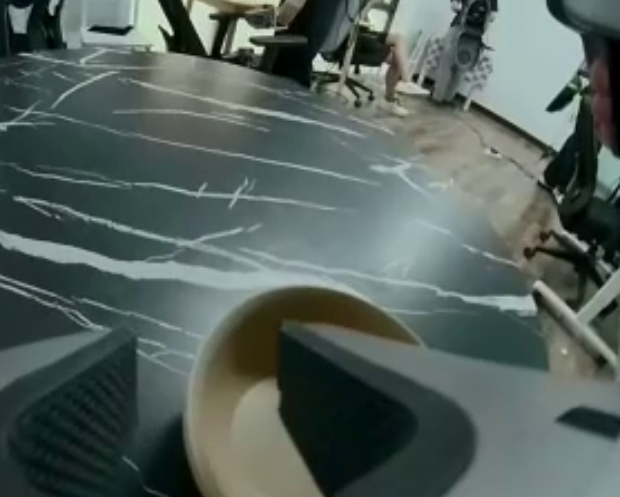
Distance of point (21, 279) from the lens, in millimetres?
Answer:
160 mm
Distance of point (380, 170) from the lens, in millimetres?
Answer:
439 mm
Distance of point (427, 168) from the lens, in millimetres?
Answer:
500 mm
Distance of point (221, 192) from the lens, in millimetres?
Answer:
295 mm
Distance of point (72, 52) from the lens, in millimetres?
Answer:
414 mm
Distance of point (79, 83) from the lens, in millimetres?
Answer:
347 mm
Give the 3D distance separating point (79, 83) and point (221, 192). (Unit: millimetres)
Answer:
295 mm
